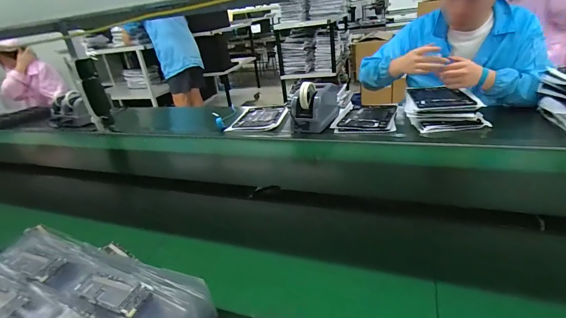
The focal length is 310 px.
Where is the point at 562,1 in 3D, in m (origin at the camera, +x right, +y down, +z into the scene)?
(1.119, -0.631, 1.256)

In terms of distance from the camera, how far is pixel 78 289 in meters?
0.46

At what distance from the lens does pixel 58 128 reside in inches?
56.25

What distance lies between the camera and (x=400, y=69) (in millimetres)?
1085

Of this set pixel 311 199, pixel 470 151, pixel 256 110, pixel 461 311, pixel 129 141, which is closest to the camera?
pixel 461 311

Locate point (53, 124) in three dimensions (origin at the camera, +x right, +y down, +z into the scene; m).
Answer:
(-1.095, -0.167, 1.500)

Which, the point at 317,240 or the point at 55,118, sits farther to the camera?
the point at 55,118

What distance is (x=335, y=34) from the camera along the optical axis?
2.58m

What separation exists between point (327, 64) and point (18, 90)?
2140mm

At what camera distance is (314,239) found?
0.84 m

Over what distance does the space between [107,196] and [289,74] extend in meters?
1.81

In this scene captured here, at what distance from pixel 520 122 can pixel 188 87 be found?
2.25m

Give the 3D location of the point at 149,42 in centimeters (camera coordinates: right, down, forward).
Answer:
(-108.3, -94.5, 254.5)

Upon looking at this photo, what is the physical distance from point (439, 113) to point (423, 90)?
0.20 m

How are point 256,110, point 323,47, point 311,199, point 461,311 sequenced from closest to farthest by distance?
point 461,311
point 311,199
point 256,110
point 323,47

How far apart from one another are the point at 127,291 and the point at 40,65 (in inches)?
79.70

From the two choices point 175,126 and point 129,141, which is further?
point 175,126

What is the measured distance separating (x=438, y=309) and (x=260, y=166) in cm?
92.4

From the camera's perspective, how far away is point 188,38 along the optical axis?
2.60 metres

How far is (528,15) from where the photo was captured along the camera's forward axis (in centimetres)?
104.0

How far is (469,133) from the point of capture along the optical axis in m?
0.96

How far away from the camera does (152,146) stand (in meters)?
1.61

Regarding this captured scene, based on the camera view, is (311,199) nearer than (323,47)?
Yes
